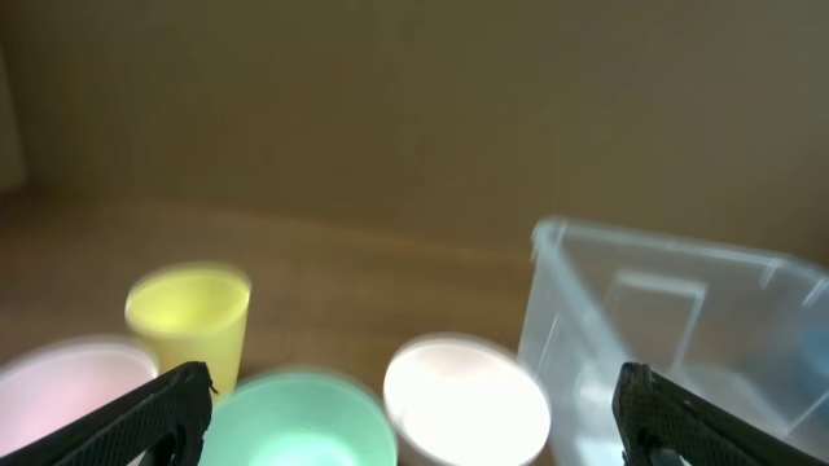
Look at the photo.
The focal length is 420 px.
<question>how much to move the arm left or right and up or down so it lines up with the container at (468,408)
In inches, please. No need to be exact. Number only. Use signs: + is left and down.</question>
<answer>[-2, 7]</answer>
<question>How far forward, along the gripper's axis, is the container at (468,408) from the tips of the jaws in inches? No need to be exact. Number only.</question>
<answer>6</answer>
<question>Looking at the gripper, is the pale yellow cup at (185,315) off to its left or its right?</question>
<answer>left</answer>
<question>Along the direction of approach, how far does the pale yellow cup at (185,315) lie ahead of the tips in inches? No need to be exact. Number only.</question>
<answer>8</answer>
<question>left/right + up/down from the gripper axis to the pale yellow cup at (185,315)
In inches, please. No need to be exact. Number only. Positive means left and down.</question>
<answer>[7, 5]</answer>
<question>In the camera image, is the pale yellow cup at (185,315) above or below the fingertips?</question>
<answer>above</answer>
